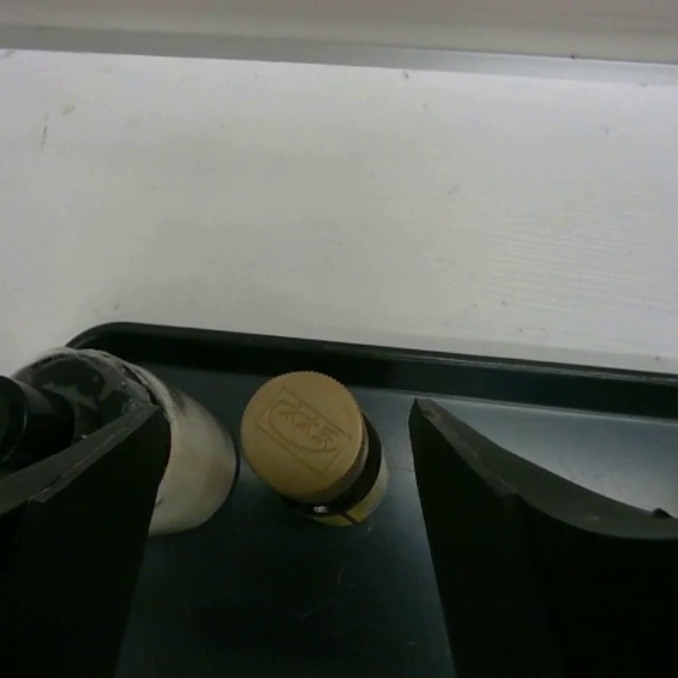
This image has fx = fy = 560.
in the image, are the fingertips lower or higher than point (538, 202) lower
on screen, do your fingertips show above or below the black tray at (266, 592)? above
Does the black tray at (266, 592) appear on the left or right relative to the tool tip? left
